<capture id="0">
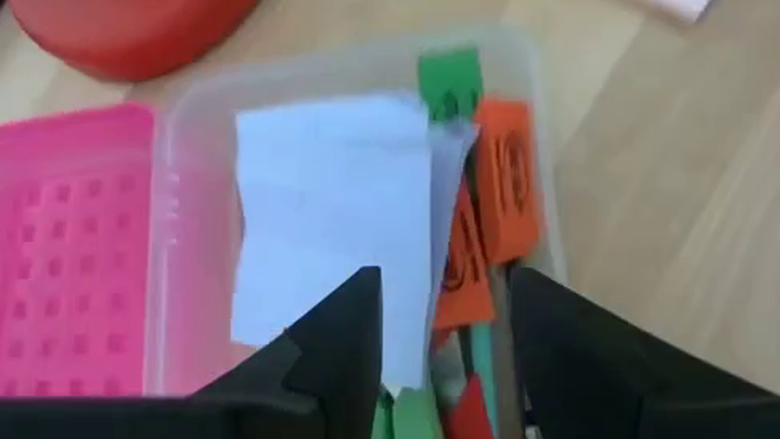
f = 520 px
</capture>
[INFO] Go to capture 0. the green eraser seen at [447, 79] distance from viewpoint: 16 centimeters
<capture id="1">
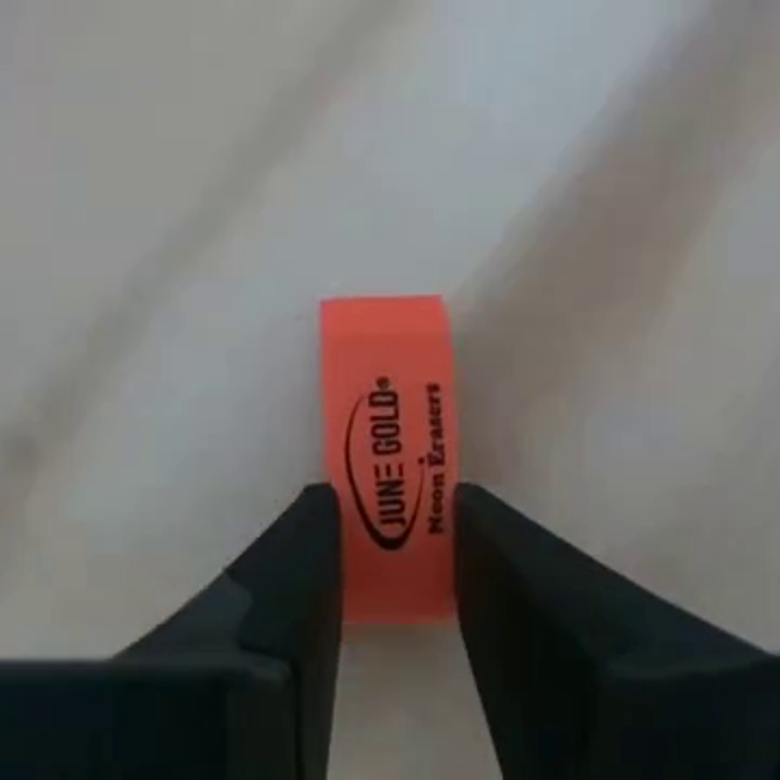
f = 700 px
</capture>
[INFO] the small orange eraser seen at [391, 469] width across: 2 centimeters
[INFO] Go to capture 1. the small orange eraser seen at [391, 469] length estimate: 5 centimeters
